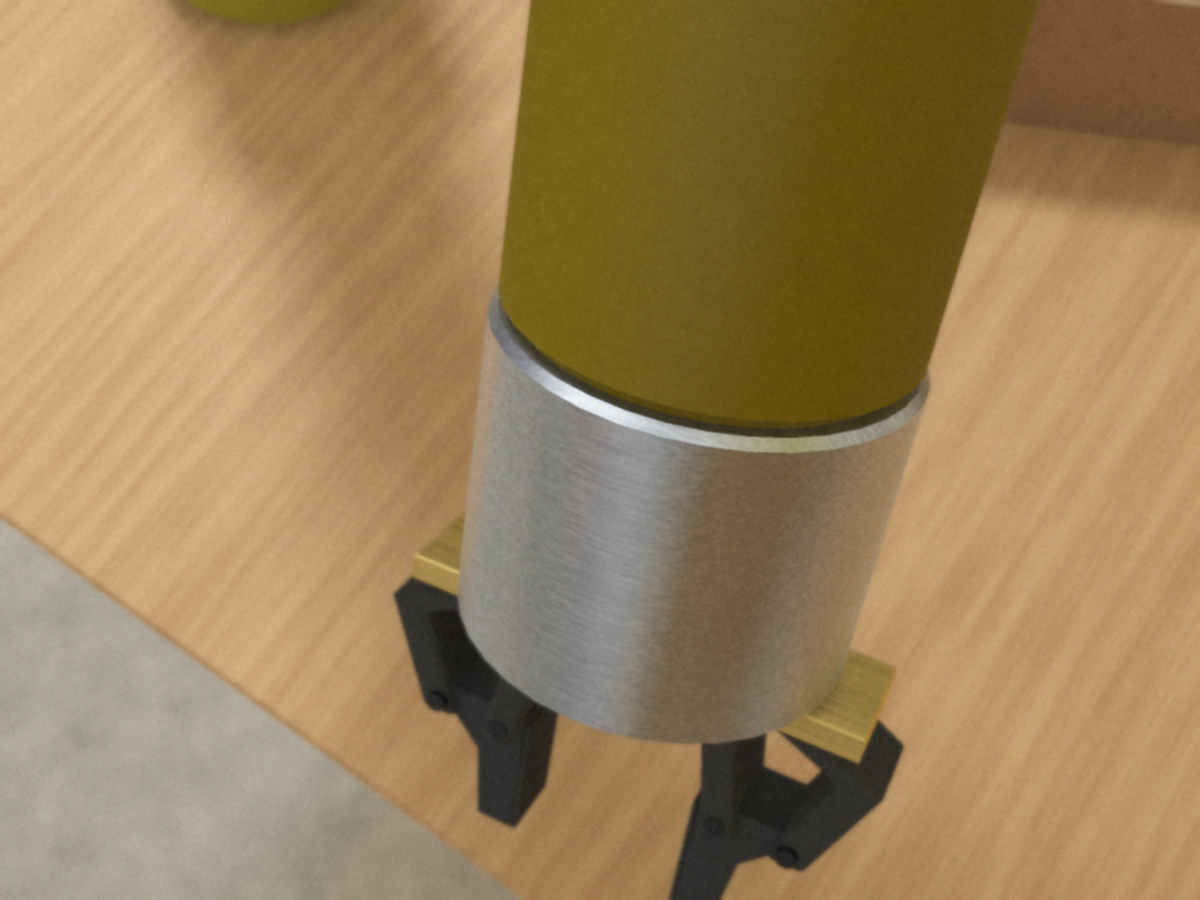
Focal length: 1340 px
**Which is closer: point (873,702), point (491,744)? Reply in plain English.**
Point (873,702) sits closer.

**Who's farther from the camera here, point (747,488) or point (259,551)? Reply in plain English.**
That would be point (259,551).

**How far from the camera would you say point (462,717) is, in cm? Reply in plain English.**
Close to 28.6 centimeters.

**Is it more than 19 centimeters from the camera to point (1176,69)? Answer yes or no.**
Yes

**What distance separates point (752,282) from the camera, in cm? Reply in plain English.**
Roughly 18.5 centimeters.

